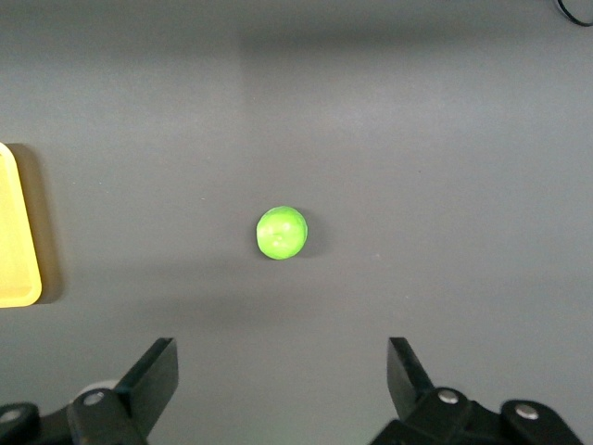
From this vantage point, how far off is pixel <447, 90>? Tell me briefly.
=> 20.7 inches.
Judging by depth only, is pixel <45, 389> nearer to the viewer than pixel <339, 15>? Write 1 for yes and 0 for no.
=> 0
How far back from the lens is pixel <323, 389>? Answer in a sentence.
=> It's about 24.4 inches away.
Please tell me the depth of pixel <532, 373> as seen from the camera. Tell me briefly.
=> Around 23.8 inches.
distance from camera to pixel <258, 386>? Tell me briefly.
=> Approximately 24.5 inches.
